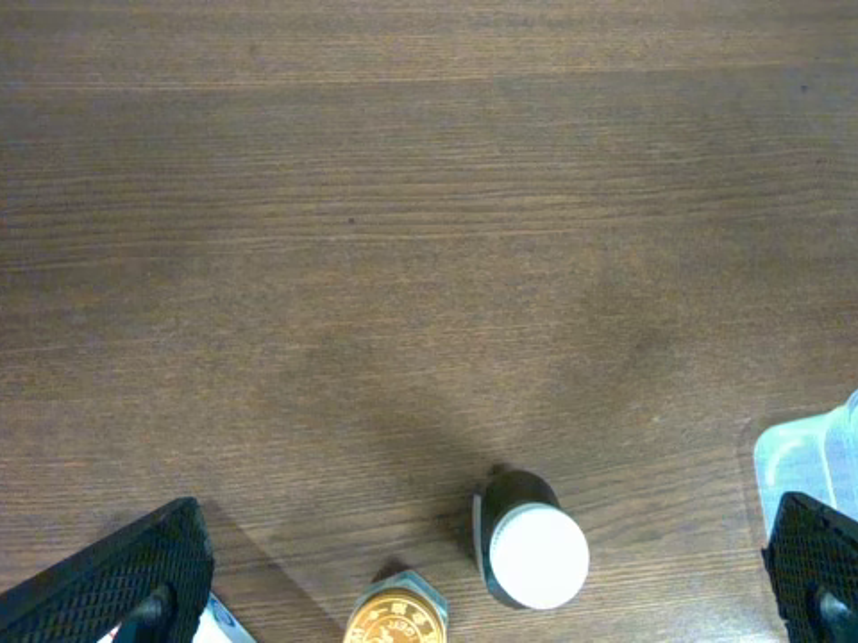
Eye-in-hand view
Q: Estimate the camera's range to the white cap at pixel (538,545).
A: approx. 18.0 cm
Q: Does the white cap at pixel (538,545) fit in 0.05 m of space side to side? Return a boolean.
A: true
